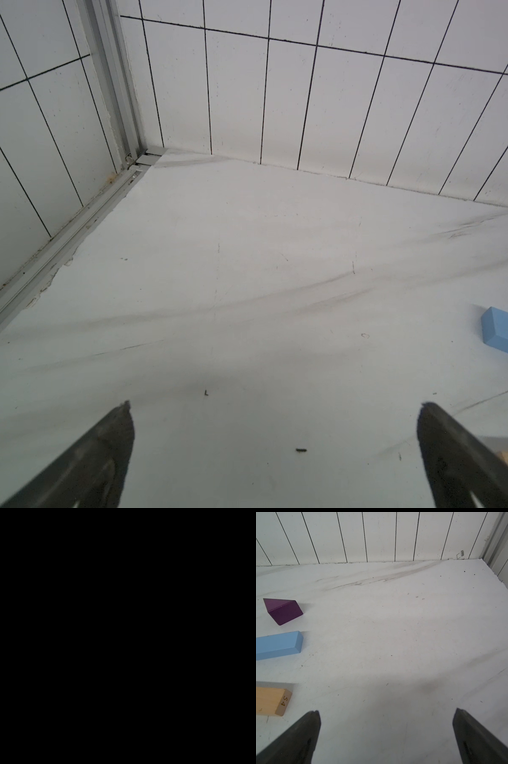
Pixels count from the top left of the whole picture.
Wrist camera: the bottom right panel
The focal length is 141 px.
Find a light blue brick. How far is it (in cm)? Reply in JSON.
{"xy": [276, 644], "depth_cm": 19.5}
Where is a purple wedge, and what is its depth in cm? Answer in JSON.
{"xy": [283, 611], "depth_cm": 22.7}
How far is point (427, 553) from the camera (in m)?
0.373
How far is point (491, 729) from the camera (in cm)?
14.7
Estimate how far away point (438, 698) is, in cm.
16.6
